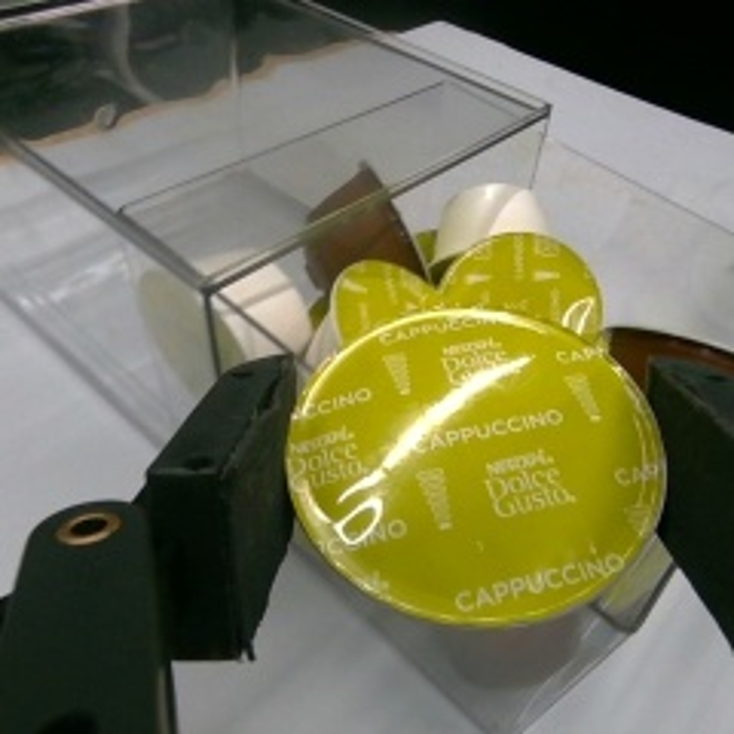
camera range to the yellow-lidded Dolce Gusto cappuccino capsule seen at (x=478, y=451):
0.09 metres
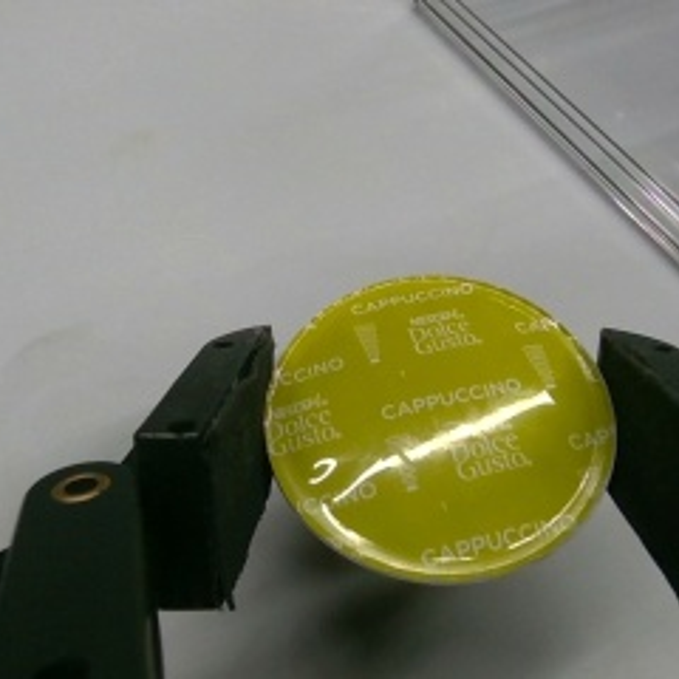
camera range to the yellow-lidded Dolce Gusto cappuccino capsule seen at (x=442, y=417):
0.09 metres
